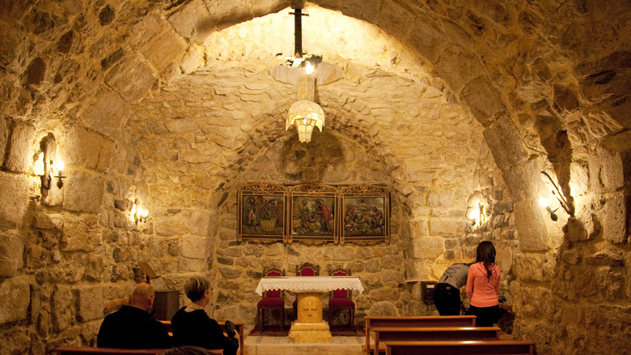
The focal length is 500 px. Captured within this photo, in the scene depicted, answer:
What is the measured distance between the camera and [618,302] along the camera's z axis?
278cm

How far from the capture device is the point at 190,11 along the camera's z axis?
3855 mm

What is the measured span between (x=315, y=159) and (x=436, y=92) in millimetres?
2509

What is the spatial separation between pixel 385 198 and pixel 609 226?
5.65 metres

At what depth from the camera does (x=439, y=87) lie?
491 centimetres

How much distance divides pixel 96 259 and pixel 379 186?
5366 millimetres

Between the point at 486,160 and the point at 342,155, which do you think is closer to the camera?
the point at 486,160

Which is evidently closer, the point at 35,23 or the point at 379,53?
the point at 35,23

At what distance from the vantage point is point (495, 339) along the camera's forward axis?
4203mm

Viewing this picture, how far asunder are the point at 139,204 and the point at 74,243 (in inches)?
125

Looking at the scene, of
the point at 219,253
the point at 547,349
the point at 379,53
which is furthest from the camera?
the point at 219,253

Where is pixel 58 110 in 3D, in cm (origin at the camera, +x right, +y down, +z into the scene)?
(-182, -47, 353)

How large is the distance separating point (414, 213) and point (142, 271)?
401 centimetres

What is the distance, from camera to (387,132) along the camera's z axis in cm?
748

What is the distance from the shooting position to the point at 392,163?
7652 mm

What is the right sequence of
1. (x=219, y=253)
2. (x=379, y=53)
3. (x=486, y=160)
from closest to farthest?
(x=379, y=53)
(x=486, y=160)
(x=219, y=253)

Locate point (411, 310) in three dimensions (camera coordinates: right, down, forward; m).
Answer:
(1.52, 2.10, 7.90)

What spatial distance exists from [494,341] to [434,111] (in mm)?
4295

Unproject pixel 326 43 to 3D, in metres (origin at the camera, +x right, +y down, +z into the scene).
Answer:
(0.14, -1.71, 6.34)

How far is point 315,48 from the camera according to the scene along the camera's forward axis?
6457 mm

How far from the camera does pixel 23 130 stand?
3227 millimetres

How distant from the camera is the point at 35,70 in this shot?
124 inches

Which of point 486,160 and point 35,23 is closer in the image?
point 35,23
